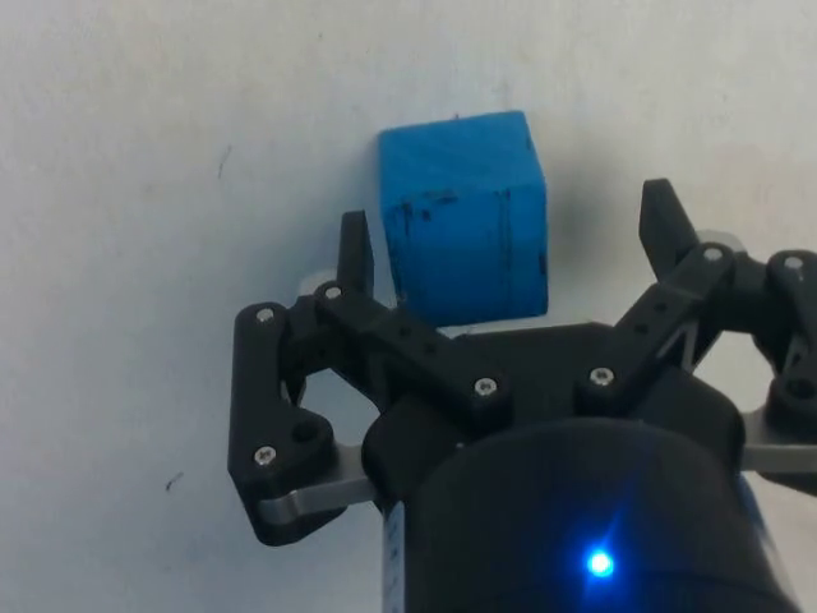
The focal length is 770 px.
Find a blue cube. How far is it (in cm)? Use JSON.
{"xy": [462, 215], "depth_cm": 22.8}
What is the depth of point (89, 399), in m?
0.336
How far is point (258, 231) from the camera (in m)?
0.288
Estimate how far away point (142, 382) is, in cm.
33.2
